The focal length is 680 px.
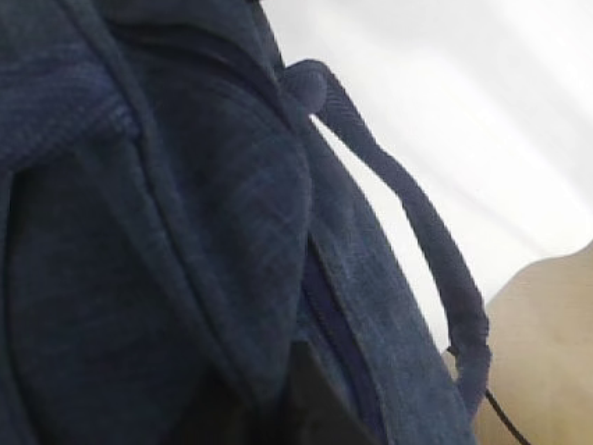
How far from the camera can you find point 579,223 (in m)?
0.529

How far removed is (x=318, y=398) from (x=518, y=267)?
44.2cm

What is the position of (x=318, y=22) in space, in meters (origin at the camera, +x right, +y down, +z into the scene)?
(0.015, -0.144, 0.494)

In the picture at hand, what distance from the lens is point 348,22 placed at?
1.643ft

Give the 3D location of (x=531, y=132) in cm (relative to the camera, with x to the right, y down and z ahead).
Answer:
(17.5, -6.7, 52.7)

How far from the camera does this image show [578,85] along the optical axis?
0.544 metres

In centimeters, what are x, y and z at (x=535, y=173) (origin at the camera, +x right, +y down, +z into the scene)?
(17.7, -3.7, 52.4)

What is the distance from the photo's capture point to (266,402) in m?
0.097

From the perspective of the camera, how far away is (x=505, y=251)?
50.9 centimetres

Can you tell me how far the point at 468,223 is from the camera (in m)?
0.504

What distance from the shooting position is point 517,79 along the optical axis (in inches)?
20.90

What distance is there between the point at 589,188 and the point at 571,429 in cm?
90.8

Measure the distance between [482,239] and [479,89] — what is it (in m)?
0.113

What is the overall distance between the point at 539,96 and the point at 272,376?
19.19 inches

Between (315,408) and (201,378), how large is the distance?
0.068ft

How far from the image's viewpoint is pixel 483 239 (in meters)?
0.505

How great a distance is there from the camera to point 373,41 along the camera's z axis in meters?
0.504

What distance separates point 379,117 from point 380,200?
61 millimetres
